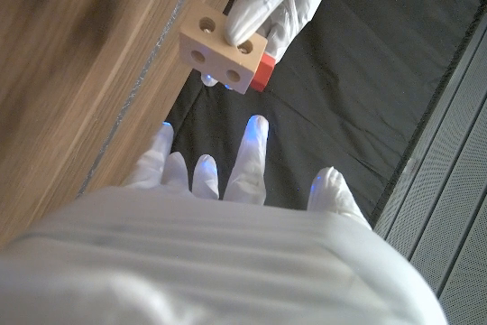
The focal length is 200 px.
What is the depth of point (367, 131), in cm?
72.5
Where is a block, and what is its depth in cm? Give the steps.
Pixel: (220, 60)
Edge pixels: (181, 26), (257, 67)
Size in the image = √((257 - 181)² + (67 - 26)²) = 86 px
Actual size ≈ 6.0 cm
Distance from the camera = focal length · actual size / size in the image = 200 · 6.0 / 86 = 14.0 cm
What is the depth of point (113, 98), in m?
0.33
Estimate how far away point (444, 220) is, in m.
1.20
